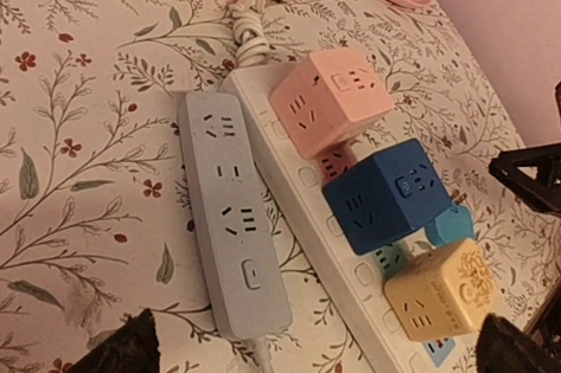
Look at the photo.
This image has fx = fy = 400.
Q1. Would someone who claims the blue cube located at (389, 194) lies left of the image centre be mistaken?
A1. yes

Q2. Does a rightward nudge carry the blue cube located at (389, 194) toward the centre or away from the centre of the image?
A2. away from the centre

Q3. Suppose the right side of the image were blacked out. Would the white socket strip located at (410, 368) be hidden?
A3. yes

